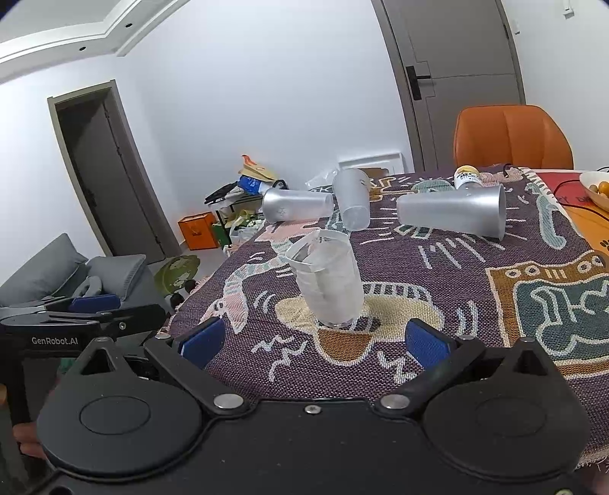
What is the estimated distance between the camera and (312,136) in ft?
6.395

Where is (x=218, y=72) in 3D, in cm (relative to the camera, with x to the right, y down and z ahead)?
(-74.3, -141.8, 184.2)

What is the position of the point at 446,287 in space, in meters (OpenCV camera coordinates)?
(0.170, 0.045, 0.331)

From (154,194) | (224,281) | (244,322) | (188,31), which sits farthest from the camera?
(154,194)

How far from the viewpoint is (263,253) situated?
558mm

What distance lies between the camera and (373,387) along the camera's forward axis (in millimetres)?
247

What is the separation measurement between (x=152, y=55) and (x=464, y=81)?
102.32 inches

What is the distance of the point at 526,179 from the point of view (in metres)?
0.494

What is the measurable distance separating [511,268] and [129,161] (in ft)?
10.046

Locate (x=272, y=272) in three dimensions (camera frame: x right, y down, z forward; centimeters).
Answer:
(-6.8, 3.5, 47.7)

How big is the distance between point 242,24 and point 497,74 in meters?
1.828

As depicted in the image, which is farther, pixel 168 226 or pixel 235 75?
pixel 168 226

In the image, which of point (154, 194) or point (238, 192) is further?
point (154, 194)

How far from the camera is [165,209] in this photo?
267.0cm

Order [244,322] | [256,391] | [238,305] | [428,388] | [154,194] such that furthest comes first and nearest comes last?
1. [154,194]
2. [238,305]
3. [244,322]
4. [256,391]
5. [428,388]

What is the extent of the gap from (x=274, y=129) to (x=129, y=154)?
1.554 m

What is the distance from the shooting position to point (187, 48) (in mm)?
1760

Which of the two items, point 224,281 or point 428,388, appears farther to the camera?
point 224,281

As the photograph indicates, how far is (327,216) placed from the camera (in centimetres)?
62.2

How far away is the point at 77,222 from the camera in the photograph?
5.726 ft

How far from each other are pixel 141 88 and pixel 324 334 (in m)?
2.937

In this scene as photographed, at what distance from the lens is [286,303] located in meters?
0.398

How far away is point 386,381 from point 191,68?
2.553 m
